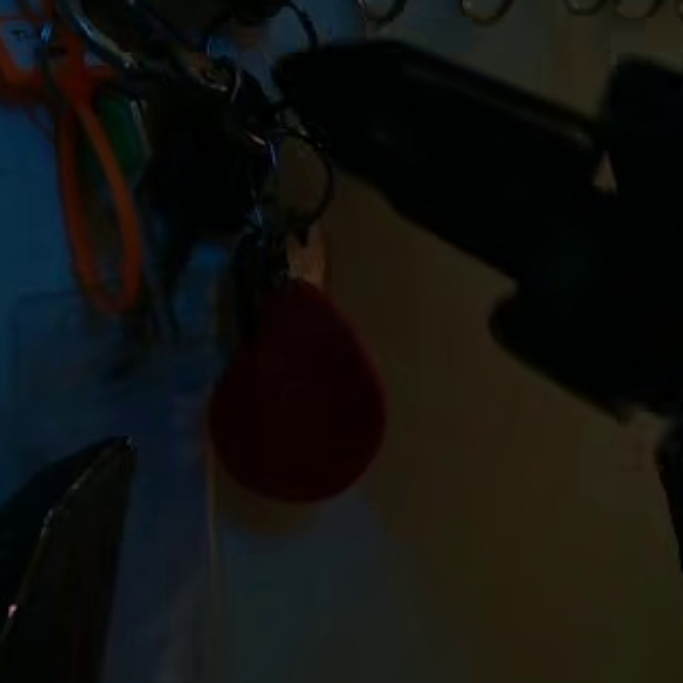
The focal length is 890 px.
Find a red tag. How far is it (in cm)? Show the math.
Location: (295, 398)
Endpoints: (251, 492), (351, 326)
Span in the image = √((351 − 251)² + (492 − 326)²) = 194 px
Actual span ≈ 4.2 cm
Distance = focal length × actual span ÷ span in the image = 890 × 4.2 ÷ 194 = 19.3 cm
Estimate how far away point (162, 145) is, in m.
0.160
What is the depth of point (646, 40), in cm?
27.1
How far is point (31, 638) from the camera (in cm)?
7.6
